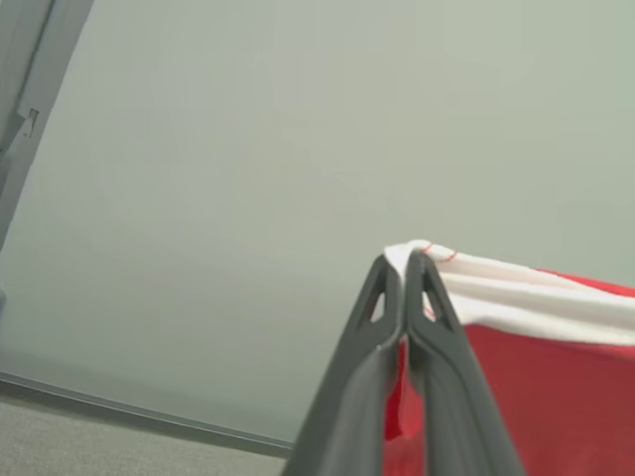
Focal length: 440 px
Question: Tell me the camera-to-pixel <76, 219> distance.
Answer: 54.0 cm

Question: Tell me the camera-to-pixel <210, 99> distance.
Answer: 47.1 cm

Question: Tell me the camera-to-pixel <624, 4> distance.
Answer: 42.7 cm

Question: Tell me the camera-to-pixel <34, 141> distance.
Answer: 48.9 cm

